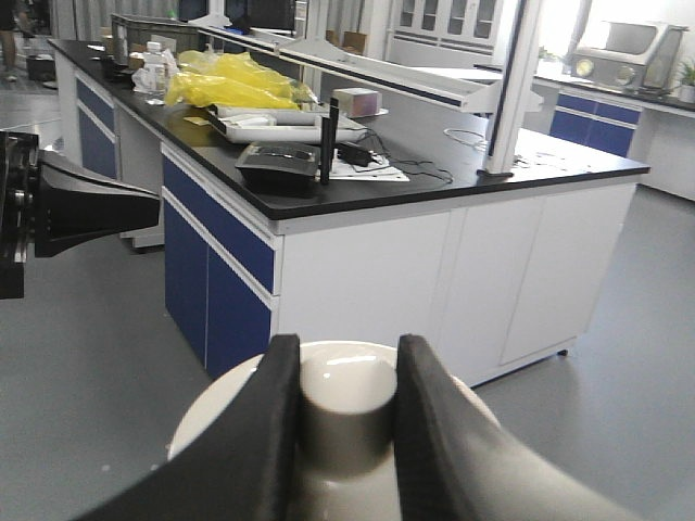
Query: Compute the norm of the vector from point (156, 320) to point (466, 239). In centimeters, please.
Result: Approximately 120.2cm
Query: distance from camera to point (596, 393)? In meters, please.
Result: Approximately 1.939m
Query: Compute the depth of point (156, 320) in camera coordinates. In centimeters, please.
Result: Approximately 202.7cm
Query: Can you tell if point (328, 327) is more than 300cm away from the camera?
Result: No
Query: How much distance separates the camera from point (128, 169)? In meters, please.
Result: Approximately 2.288m
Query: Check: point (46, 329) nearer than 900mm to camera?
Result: No
